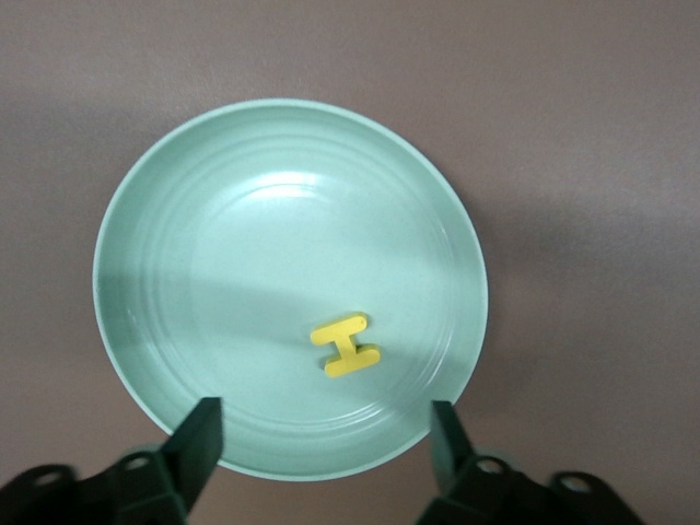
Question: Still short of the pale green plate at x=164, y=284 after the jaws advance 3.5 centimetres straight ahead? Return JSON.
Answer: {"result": true}

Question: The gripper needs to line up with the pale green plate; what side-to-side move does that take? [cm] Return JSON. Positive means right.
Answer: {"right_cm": -9.5}

